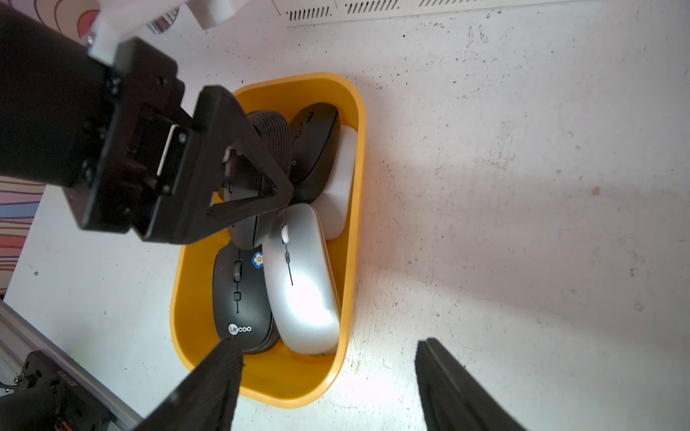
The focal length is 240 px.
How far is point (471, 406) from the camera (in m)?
0.063
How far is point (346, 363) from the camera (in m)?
0.219
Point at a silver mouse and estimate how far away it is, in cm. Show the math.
Pixel: (299, 290)
Opposite edges: (266, 289), (332, 274)
Size in pixels = sqrt((332 - 266)**2 + (289 - 274)**2) = 68 px
Physical size ~ 5.5 cm
Depth = focal length * physical size / size in pixels = 240 * 5.5 / 68 = 19.4 cm
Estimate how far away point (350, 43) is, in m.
0.287
